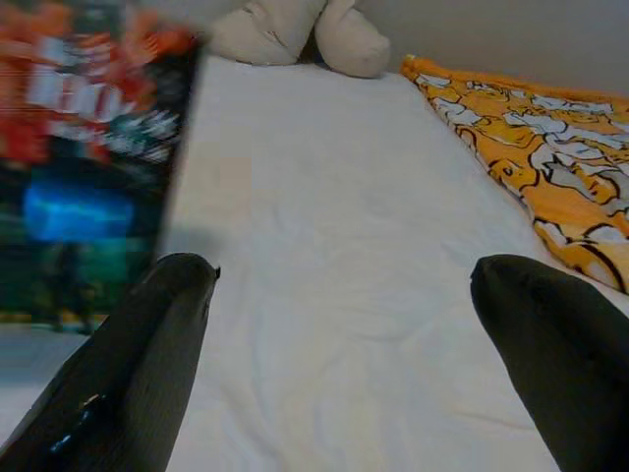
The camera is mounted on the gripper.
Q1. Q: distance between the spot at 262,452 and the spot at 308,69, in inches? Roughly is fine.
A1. My estimate is 36 inches.

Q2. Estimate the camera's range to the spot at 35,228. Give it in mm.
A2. The camera is 231 millimetres from the spot at 35,228.

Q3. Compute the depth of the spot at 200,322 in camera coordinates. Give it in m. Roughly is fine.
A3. Roughly 0.09 metres from the viewpoint.

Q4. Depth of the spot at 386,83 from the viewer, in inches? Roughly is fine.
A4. I'd say 39 inches.

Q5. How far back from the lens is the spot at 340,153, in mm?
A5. Roughly 606 millimetres from the viewpoint.

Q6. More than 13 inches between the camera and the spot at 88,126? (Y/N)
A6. N

